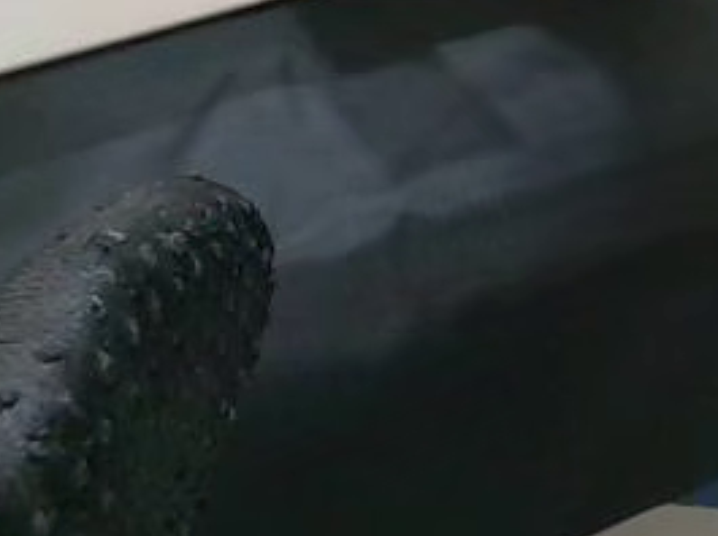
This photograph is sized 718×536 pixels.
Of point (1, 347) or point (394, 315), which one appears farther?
point (394, 315)

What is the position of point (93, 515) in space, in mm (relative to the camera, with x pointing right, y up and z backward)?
(-16, -15, -71)

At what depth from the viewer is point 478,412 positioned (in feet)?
0.748

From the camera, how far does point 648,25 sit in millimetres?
232

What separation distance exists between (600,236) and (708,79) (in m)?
0.042

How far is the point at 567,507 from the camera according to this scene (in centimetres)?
25.3

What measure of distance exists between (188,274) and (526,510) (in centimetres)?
17.9

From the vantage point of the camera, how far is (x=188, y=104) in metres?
0.232

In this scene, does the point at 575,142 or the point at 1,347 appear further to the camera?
the point at 575,142

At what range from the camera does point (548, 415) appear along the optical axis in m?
0.234

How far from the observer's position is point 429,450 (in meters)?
0.230

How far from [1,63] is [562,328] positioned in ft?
0.429

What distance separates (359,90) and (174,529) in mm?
156

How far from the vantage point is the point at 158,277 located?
8.2cm

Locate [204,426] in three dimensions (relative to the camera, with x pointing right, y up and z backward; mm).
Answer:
(-12, -12, -90)

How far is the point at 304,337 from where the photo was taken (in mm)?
209

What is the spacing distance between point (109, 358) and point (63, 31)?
0.180 m

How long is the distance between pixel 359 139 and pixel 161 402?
0.143 metres

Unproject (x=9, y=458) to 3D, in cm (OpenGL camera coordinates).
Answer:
(-1.9, -1.0, -6.5)

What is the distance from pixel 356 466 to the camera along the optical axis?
0.745 ft
